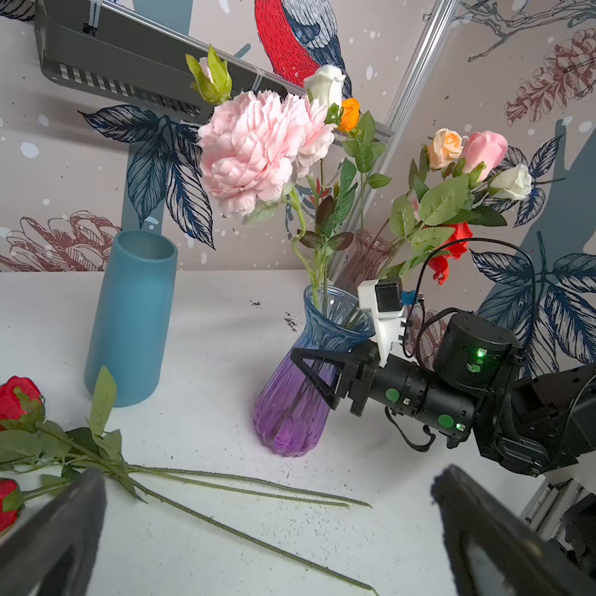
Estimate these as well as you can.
Looking down the gripper's axis, how far ahead of the tips is the teal cylinder vase near (130, 326)?
10.9 inches

Could you tell me how far to the left or right the teal cylinder vase near (130, 326) is from the fingers?
left: 6.3 inches

